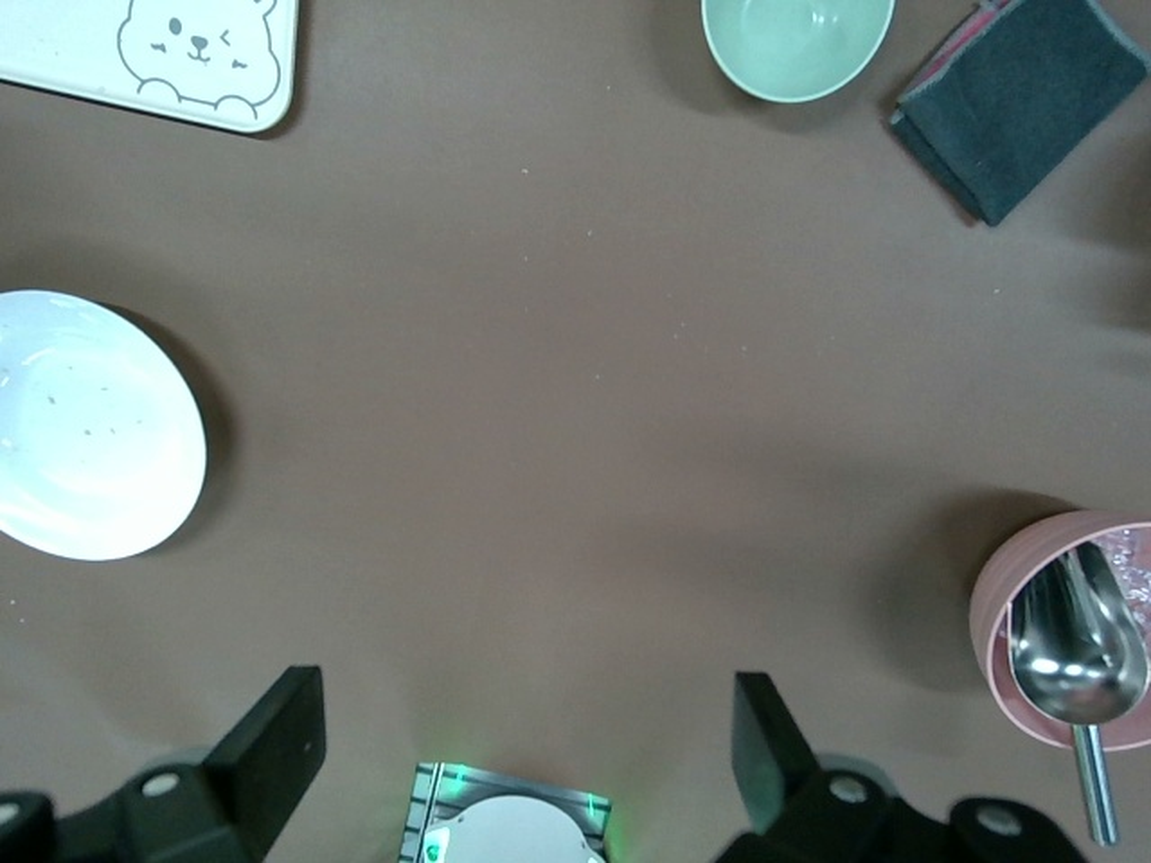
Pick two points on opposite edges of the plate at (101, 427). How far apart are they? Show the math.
True size ≈ 21.2 cm
Opposite edges: (103, 308), (103, 560)
Size in the image = 560 − 308 = 252 px
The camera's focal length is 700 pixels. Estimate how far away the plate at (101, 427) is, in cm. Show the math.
Depth = focal length × true size ÷ size in the image = 700 × 21.2 ÷ 252 = 58.9 cm
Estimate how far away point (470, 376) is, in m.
0.566
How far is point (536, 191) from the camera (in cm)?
52.2
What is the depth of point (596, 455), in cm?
58.3
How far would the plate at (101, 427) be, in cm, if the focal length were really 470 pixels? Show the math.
Depth = focal length × true size ÷ size in the image = 470 × 21.2 ÷ 252 = 39.5 cm
